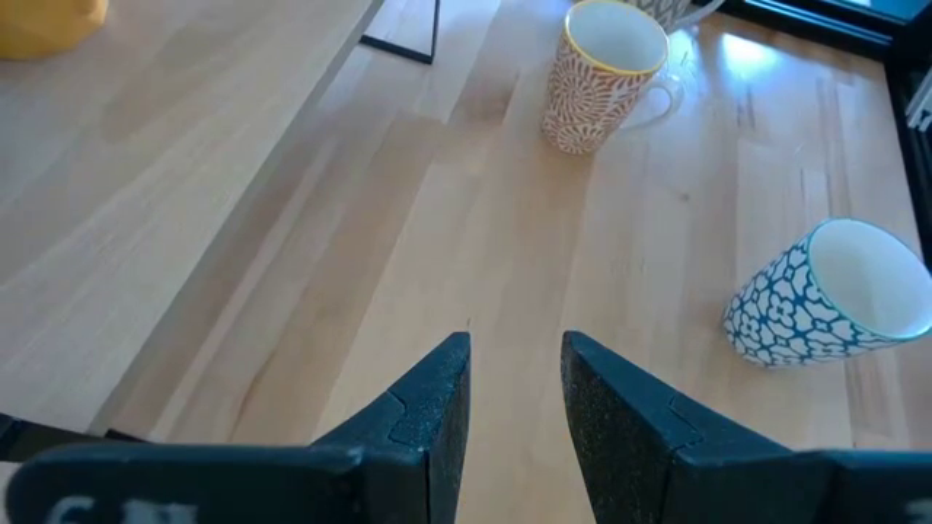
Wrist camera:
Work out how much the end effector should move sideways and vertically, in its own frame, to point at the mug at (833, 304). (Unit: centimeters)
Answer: right by 20.7, down by 6.1
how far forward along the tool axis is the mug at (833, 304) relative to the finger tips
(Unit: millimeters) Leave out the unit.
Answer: 159
